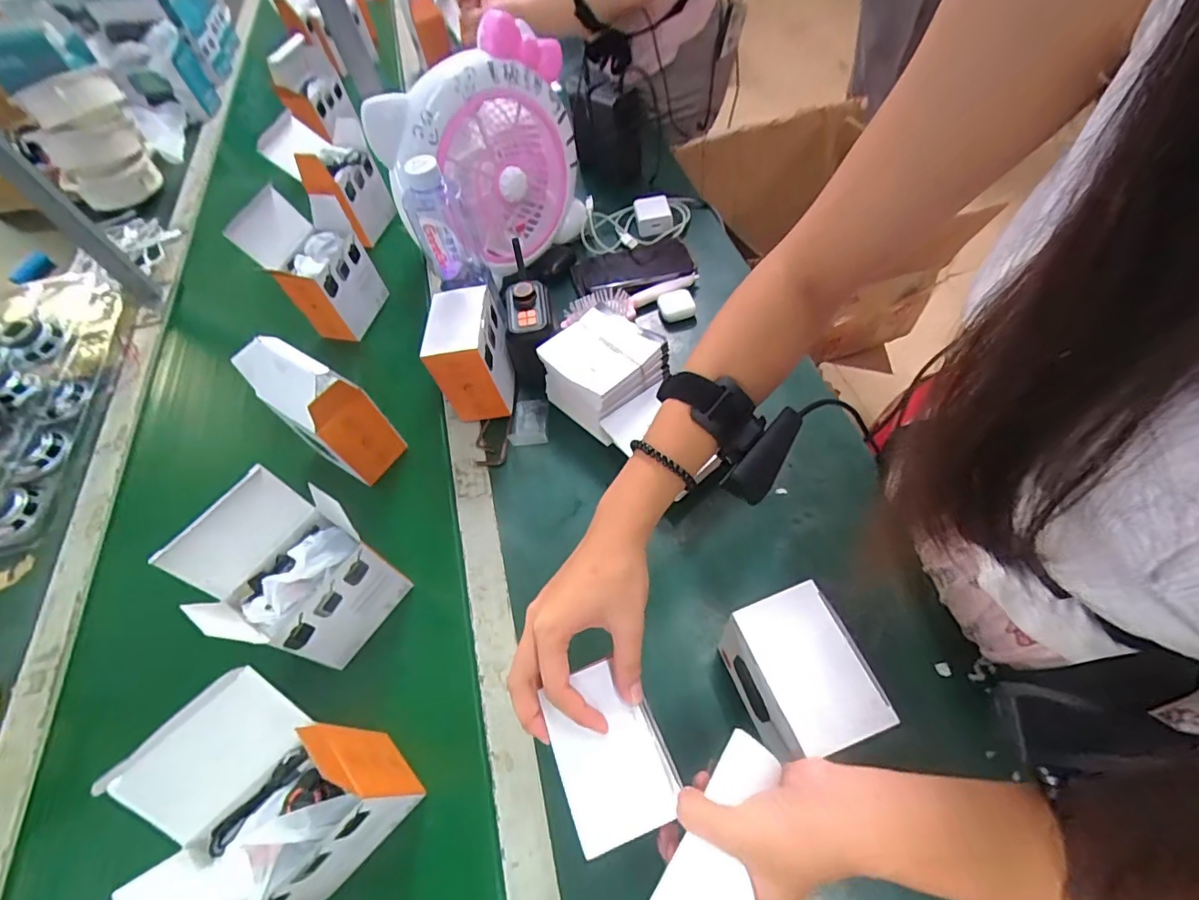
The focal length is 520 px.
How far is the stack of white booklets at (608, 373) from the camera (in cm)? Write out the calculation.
Opposite edges: (539, 347), (654, 414)
Actual span ≈ 15.1 cm
Span in the image = √((654 − 539)² + (414 − 347)²) = 133 px
Distance from the camera = focal length × actual span ÷ span in the image = 520 × 15.1 ÷ 133 = 59.0 cm
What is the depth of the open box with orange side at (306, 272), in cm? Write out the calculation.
Opposite edges: (254, 197), (373, 322)
Actual span ≈ 22.7 cm
Span in the image = √((373 − 254)² + (322 − 197)²) = 173 px
Distance from the camera = focal length × actual span ÷ span in the image = 520 × 22.7 ÷ 173 = 68.2 cm
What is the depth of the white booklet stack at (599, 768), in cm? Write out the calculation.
Opposite edges: (572, 673), (639, 836)
Actual span ≈ 11.2 cm
Span in the image = √((639 − 572)² + (836 − 673)²) = 176 px
Distance from the camera = focal length × actual span ÷ span in the image = 520 × 11.2 ÷ 176 = 33.1 cm
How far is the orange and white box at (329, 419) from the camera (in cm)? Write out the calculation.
Opposite edges: (248, 342), (393, 464)
Actual span ≈ 20.1 cm
Span in the image = √((393 − 248)² + (464 − 342)²) = 189 px
Distance from the camera = focal length × actual span ÷ span in the image = 520 × 20.1 ÷ 189 = 55.3 cm
